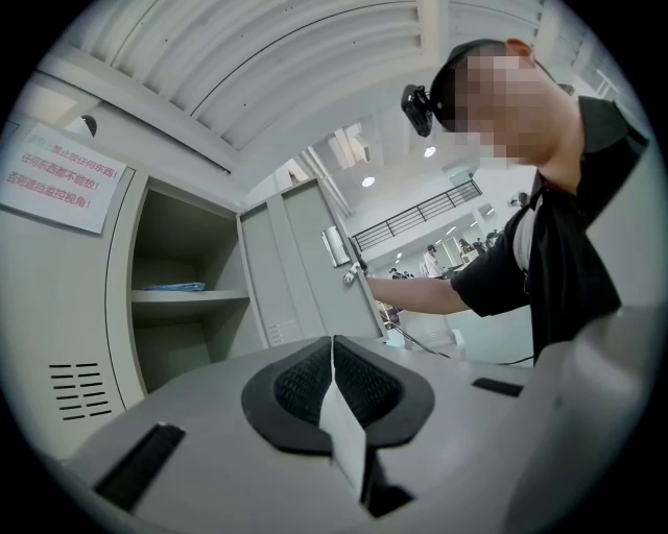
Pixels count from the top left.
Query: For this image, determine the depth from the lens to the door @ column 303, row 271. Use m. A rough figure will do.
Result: About 0.4 m
